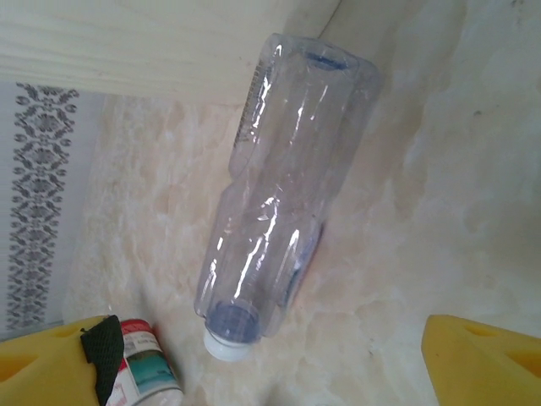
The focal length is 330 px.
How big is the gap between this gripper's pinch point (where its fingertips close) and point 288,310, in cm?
12.3

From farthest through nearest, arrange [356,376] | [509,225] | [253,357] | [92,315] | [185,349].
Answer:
[92,315] → [185,349] → [253,357] → [356,376] → [509,225]

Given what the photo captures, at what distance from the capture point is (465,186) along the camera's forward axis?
134 millimetres

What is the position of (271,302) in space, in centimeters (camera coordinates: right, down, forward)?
(0.1, 6.3, 21.8)

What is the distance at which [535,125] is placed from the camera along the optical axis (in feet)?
0.381

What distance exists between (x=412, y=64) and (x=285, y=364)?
7.37 inches

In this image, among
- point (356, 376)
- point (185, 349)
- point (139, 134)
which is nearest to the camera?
point (356, 376)

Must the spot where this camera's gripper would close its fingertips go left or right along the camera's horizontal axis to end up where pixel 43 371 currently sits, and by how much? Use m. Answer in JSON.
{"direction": "left", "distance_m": 0.044}

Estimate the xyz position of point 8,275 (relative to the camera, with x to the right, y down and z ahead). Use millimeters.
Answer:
(-506, 133, 635)

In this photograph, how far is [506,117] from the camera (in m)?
0.122

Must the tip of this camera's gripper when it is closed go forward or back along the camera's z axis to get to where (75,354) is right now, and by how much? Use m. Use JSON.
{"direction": "back", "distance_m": 0.020}

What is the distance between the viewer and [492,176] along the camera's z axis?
126 millimetres

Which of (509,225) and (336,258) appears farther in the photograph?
(336,258)

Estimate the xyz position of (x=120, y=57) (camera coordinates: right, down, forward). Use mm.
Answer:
(-69, -68, 151)

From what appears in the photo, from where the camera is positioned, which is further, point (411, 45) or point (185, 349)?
point (185, 349)

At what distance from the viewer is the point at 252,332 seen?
19.9cm

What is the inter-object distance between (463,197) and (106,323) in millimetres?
135

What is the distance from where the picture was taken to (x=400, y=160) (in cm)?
15.4

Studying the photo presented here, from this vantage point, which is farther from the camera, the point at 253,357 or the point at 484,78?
the point at 253,357

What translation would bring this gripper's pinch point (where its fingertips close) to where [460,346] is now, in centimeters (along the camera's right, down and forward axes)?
(4.4, -0.3, -1.6)

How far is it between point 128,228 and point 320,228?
322mm

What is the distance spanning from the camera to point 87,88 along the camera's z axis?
0.578 feet

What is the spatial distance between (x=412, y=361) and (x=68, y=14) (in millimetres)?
202

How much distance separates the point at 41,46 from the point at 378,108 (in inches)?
5.82

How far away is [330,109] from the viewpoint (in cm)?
16.2

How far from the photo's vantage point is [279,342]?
0.721 feet

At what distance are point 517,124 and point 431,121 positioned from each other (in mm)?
32
